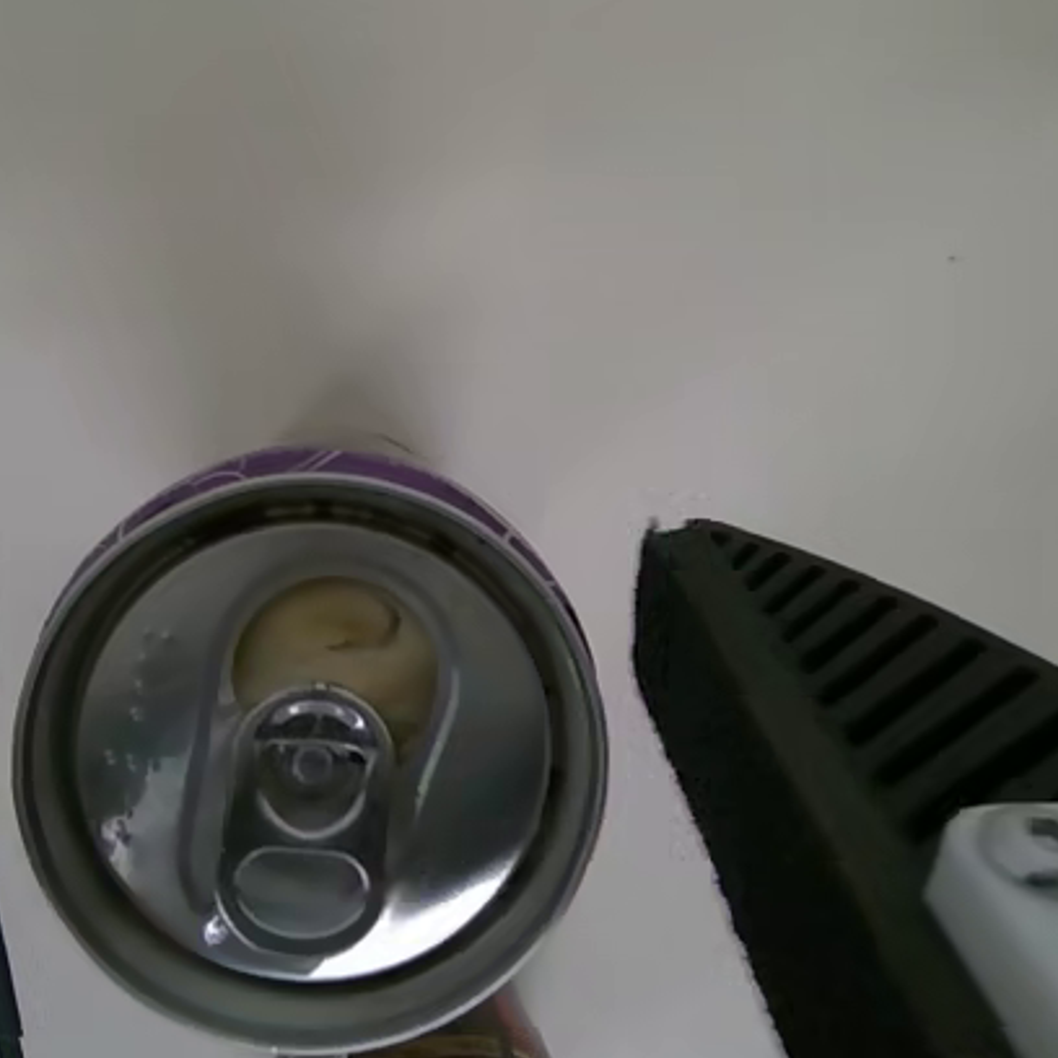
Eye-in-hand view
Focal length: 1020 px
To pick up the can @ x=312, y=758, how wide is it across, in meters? About 0.055 m across.
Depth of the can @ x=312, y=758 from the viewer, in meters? I'd say 0.093 m.
